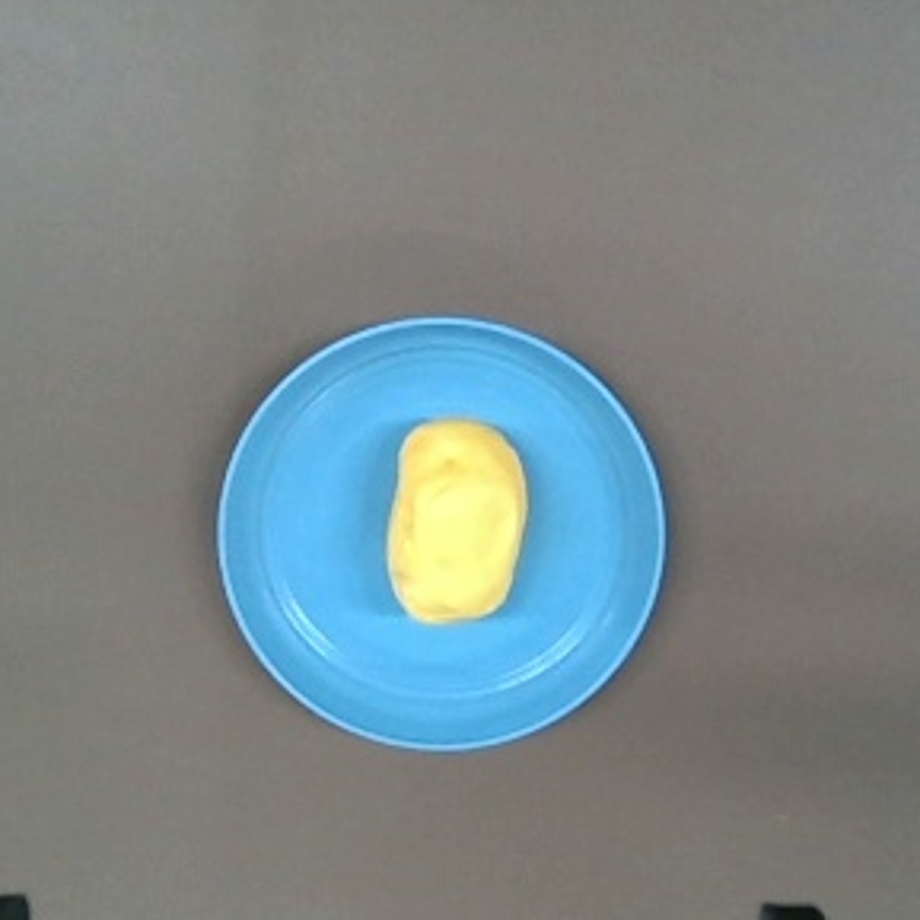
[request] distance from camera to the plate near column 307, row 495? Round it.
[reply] About 0.56 metres
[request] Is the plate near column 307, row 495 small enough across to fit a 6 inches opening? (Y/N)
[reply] N
